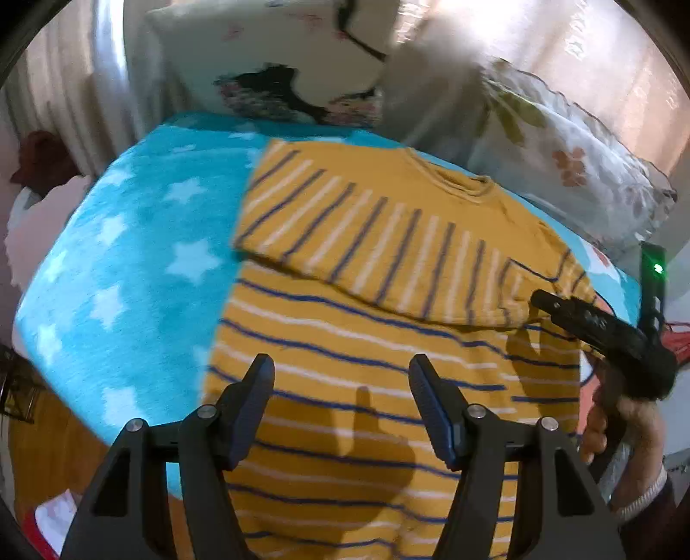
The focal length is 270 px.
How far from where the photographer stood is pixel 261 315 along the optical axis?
0.198 m

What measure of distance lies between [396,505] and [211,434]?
14.6cm

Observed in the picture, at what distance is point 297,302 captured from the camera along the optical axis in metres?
0.206

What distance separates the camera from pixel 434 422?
0.262 ft

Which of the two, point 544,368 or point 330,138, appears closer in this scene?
point 544,368

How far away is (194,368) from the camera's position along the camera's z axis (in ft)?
0.590

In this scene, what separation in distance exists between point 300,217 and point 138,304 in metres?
0.177

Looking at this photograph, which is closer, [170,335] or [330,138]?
[170,335]

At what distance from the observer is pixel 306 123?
1.151 feet

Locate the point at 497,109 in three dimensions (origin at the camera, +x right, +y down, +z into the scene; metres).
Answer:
(0.226, -0.263, 0.276)

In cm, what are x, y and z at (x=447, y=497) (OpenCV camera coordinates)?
(7.5, 15.0, 13.6)

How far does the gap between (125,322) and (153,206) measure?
0.147m

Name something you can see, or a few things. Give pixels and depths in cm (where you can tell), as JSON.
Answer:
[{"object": "turquoise star blanket", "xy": [129, 259], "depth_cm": 21.6}, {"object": "wooden floor", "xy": [42, 453]}, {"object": "bird-print pillow", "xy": [293, 65], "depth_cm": 24.2}, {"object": "floral pillow", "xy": [574, 172]}, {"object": "mustard-yellow sweater", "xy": [366, 336], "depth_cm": 19.9}]

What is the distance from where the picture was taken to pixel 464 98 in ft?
0.990

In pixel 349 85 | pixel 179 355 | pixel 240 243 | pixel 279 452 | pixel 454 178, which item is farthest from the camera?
pixel 454 178

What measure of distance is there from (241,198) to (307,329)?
17.3cm

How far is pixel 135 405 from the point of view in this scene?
0.154m

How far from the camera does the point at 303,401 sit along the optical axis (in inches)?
6.59
